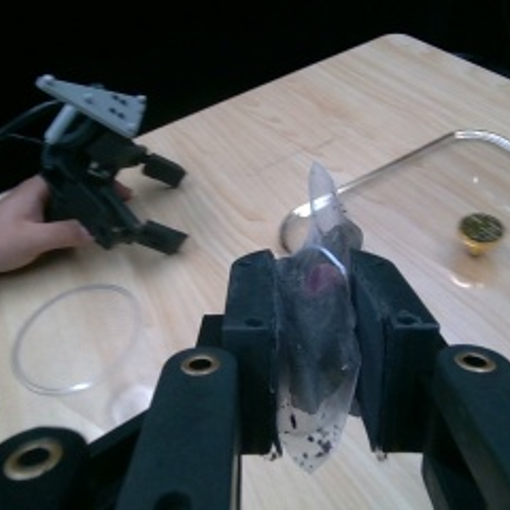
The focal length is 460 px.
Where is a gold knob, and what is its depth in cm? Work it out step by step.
Position in the image: (481, 228)
Edges: (464, 217), (493, 245)
Span in pixels = √((493 - 464)² + (245 - 217)²) = 40 px
Actual span ≈ 3.0 cm
Depth = focal length · actual span / span in pixels = 460 · 3.0 / 40 = 34.5 cm
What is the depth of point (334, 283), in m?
0.095
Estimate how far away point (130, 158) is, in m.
0.434
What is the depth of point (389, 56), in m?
0.603
